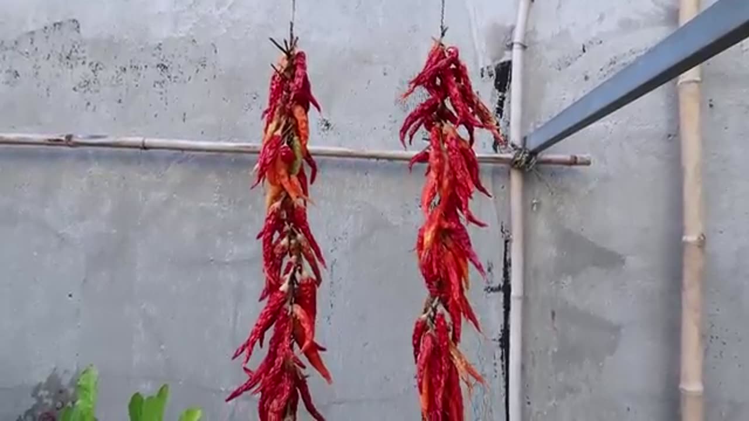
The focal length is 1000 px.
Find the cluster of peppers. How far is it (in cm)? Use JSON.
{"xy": [445, 227], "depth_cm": 143.8}
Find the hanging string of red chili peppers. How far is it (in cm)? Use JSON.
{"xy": [286, 248], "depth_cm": 144.8}
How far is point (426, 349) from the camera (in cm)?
141.1
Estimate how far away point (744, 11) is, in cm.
130.1
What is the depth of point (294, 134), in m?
1.465
